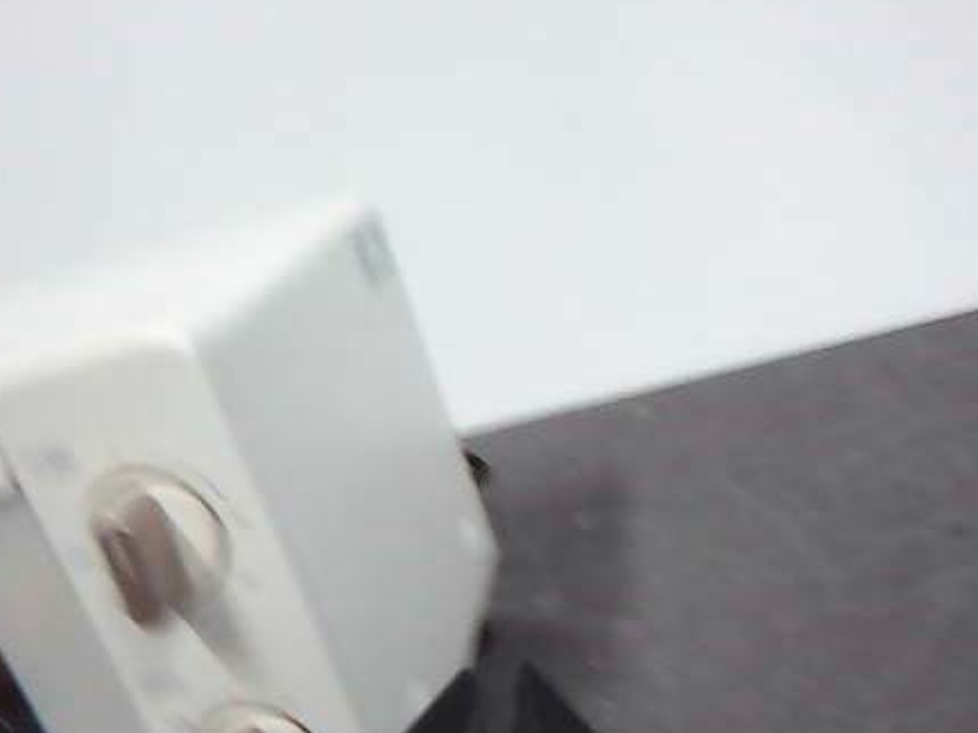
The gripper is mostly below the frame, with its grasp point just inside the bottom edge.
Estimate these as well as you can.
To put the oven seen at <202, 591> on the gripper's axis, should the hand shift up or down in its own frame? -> down
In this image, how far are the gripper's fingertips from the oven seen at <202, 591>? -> around 0.175 meters
